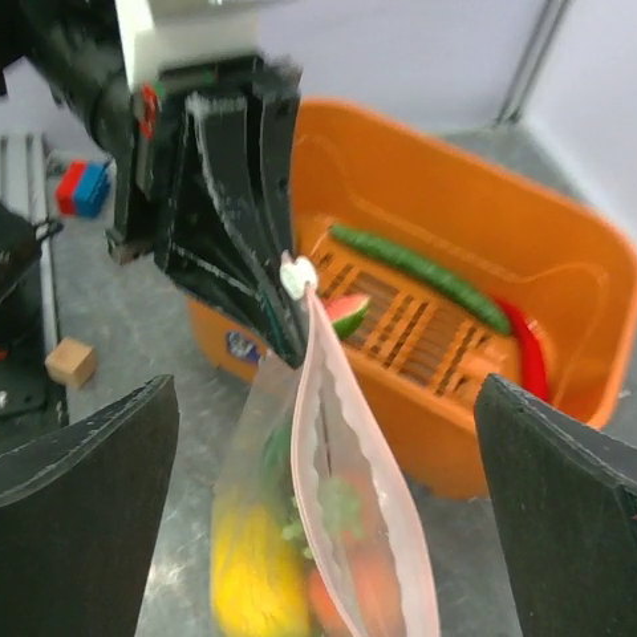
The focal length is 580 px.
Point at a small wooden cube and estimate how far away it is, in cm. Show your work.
Pixel: (72, 358)
Endpoints: (51, 353), (93, 374)
Size in the image = √((93 - 51)² + (374 - 353)²) = 47 px
Real size ≈ 4.0 cm
Depth = focal length · real size / size in the image = 580 · 4.0 / 47 = 49.4 cm
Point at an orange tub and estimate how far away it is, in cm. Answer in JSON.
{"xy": [384, 179], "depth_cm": 61.4}
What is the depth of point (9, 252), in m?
0.461
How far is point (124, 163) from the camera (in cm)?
23.4
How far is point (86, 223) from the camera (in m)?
0.659
